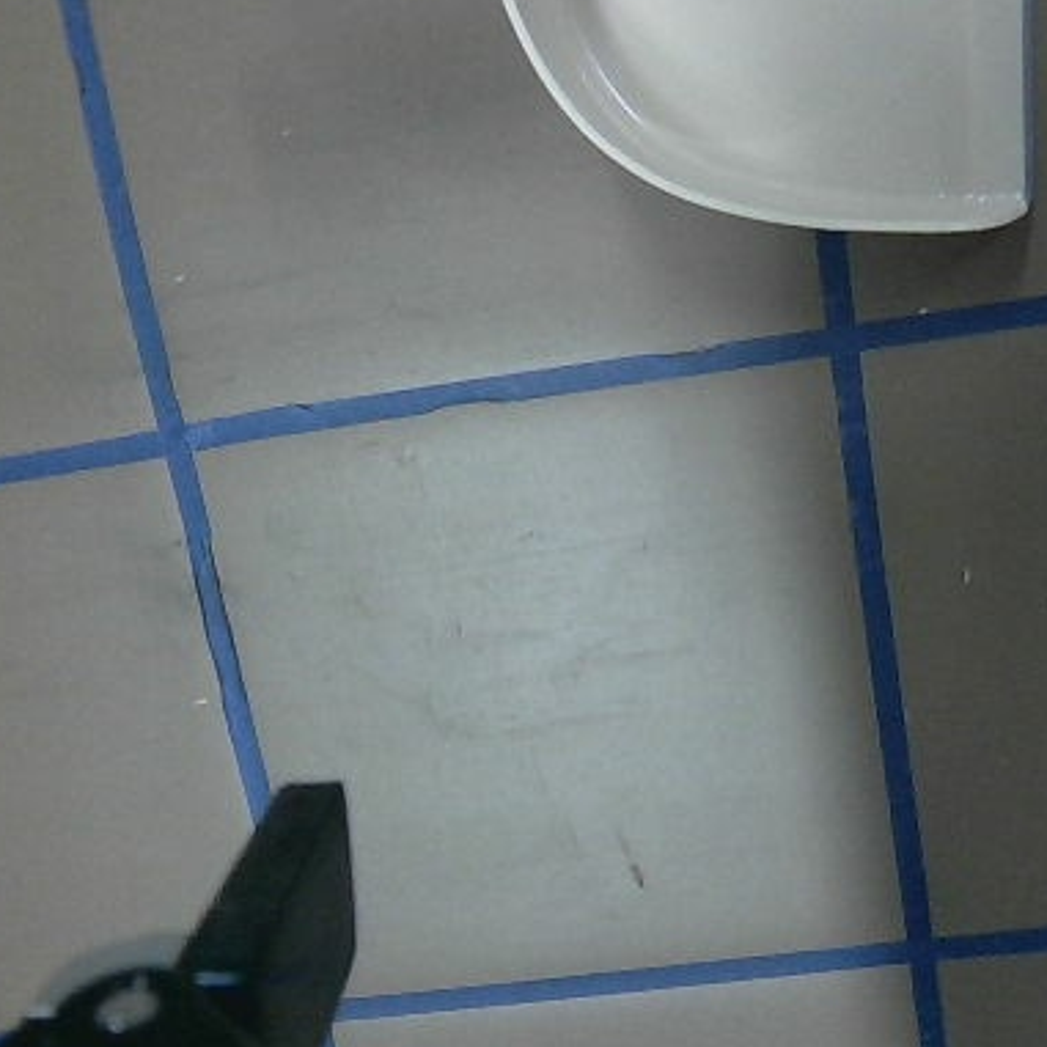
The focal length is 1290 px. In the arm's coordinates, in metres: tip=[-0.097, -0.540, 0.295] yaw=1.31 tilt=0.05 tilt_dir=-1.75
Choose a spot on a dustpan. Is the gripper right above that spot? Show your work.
Dustpan: at (770, 15)
Spot straight below the gripper: (740, 415)
Error right in the picture: about 0.010 m
Error up in the picture: about 0.130 m
Picture right, in the arm's axes = (cos(yaw), sin(yaw)) = (cos(1.31), sin(1.31)) = (0.258, 0.966)
Picture up, in the arm's axes = (-sin(yaw), cos(yaw)) = (-0.966, 0.258)
Move = error right * picture right + error up * picture up = 0.010 * (0.258, 0.966) + 0.130 * (-0.966, 0.258) = (-0.123, 0.043) m
Goal = tip + move = (-0.097, -0.540) + (-0.123, 0.043) = (-0.220, -0.497) m
Length of the move = sqrt((-0.123)^2 + 0.043^2) = 0.130 m
Lined up (within 0.02 m)? 0.130 >= 0.02, so no
